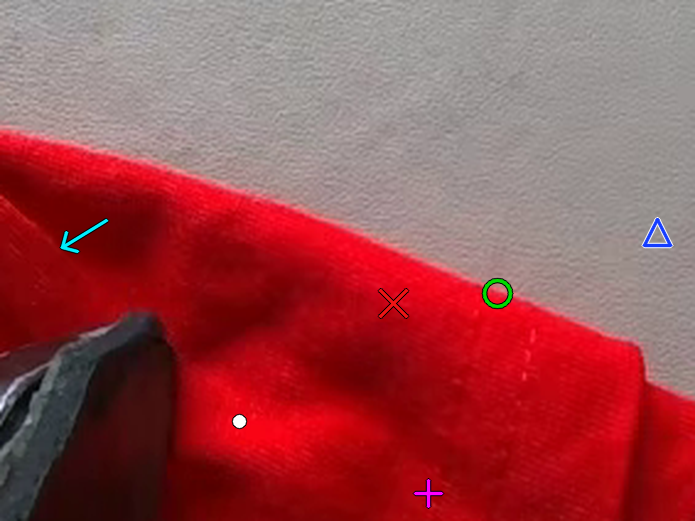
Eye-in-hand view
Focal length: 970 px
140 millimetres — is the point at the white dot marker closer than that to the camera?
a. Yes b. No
a
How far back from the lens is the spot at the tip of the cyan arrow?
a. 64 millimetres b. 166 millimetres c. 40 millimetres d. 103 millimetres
d
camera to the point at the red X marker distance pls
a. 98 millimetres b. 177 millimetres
a
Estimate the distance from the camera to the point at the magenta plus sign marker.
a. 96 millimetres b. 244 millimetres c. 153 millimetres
a
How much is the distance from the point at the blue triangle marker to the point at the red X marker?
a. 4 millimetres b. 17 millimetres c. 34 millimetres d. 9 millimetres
c
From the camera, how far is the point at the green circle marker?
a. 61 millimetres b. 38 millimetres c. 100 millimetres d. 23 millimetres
c
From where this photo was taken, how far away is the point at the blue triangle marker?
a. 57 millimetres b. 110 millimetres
b
